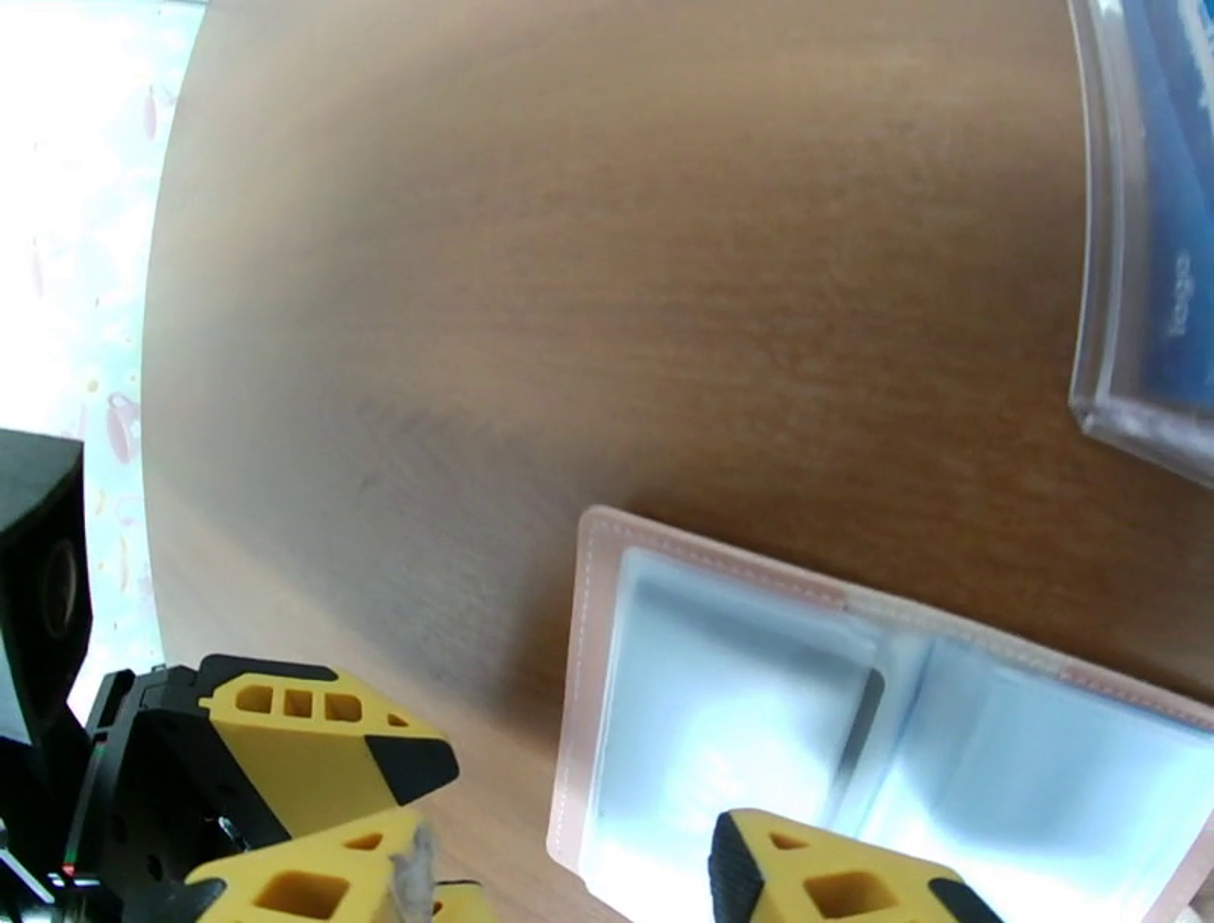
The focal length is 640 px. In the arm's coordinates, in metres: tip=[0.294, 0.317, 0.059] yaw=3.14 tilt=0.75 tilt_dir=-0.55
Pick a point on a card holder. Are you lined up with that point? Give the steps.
Card holder: at (735, 680)
Spot straight below the gripper: (734, 727)
Gap right in the image ≈ -0.001 m
Gap up in the image ≈ 0.010 m
Image right, in the arm's axes = (cos(yaw), sin(yaw)) = (cos(3.14), sin(3.14)) = (-1.000, 0.002)
Image up, in the arm's axes = (-sin(yaw), cos(yaw)) = (-0.002, -1.000)
Move = gap right × image right + gap up × image up = -0.001 × (-1.000, 0.002) + 0.010 × (-0.002, -1.000) = (0.001, -0.010) m
Goal = tip + move = (0.294, 0.317) + (0.001, -0.010) = (0.295, 0.307) m
Distance to move = √(0.001² + (-0.010)²) = 0.010 m
Lined up (within 0.02 m)? 0.010 < 0.02, so yes
